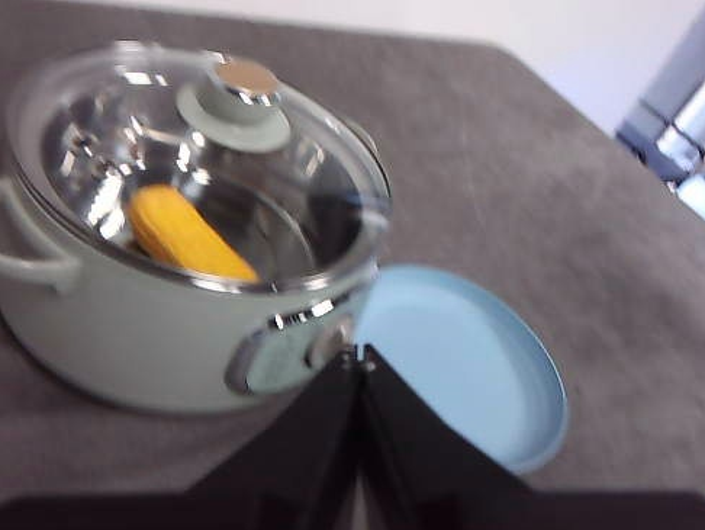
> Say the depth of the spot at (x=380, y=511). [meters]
around 0.100 m
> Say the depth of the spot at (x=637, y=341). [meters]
around 0.680 m
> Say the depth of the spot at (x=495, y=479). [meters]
around 0.083 m
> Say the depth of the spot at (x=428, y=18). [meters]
around 1.077 m
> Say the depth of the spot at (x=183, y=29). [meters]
around 0.799 m
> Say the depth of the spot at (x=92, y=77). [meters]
around 0.425 m
